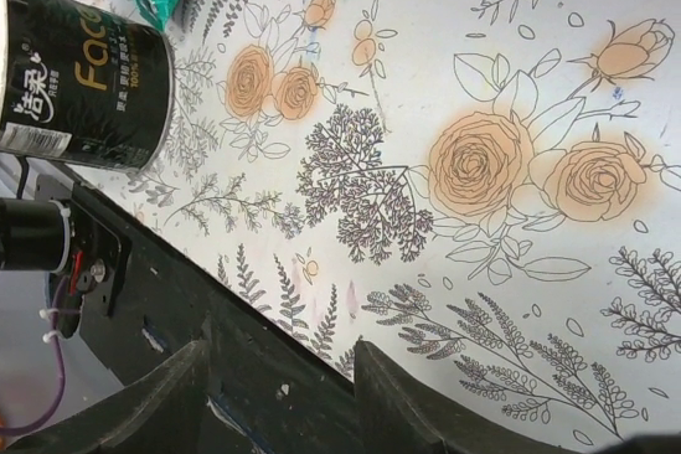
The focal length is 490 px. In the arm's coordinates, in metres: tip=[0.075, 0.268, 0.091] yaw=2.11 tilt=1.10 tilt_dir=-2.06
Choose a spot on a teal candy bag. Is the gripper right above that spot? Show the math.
Teal candy bag: at (153, 13)
Spot straight below the gripper: (416, 337)
Offset right in the picture ≈ -0.169 m
Offset up in the picture ≈ 0.194 m
Picture right, in the arm's axes = (cos(yaw), sin(yaw)) = (cos(2.11), sin(2.11)) = (-0.513, 0.858)
Picture up, in the arm's axes = (-sin(yaw), cos(yaw)) = (-0.858, -0.513)
Move = offset right * picture right + offset up * picture up = -0.169 * (-0.513, 0.858) + 0.194 * (-0.858, -0.513) = (-0.080, -0.245) m
Goal = tip + move = (0.075, 0.268) + (-0.080, -0.245) = (-0.005, 0.023) m
Length of the move = sqrt((-0.080)^2 + (-0.245)^2) = 0.258 m
Lined up (within 0.02 m)? 0.258 >= 0.02, so no
